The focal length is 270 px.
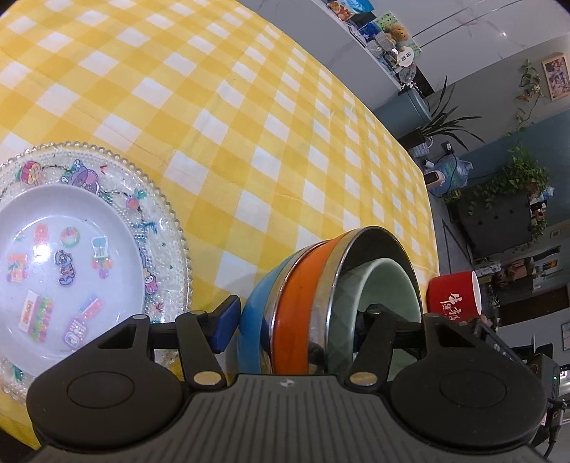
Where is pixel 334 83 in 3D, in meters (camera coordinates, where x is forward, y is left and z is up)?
(0.410, -0.087, 0.274)

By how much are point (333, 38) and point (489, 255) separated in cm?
310.4

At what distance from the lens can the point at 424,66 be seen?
137.8 cm

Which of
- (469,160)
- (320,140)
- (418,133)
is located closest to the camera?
(320,140)

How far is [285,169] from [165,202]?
137 millimetres

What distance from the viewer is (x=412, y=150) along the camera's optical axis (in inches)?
74.43

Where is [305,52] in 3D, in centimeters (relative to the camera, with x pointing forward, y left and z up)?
(38.2, -3.5, 32.3)

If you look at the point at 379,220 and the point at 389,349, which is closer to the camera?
the point at 389,349

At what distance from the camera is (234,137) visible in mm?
219

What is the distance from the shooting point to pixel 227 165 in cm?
20.5

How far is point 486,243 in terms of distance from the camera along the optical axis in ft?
8.141

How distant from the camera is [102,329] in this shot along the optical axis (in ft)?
0.331

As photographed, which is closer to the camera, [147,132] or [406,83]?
[147,132]

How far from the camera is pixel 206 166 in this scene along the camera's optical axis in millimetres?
191

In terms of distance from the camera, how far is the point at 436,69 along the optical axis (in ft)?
4.483

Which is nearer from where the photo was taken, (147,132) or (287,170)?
(147,132)

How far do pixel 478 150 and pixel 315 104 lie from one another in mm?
2375

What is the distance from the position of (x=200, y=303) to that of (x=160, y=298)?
0.111 feet

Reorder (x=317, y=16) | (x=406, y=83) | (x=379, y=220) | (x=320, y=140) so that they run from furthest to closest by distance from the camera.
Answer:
(x=406, y=83)
(x=317, y=16)
(x=379, y=220)
(x=320, y=140)

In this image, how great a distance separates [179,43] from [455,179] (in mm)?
2342

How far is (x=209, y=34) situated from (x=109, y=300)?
301 mm

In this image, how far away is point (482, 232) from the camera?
2.345 metres

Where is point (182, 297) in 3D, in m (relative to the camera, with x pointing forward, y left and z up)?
(0.135, 0.056, -0.032)
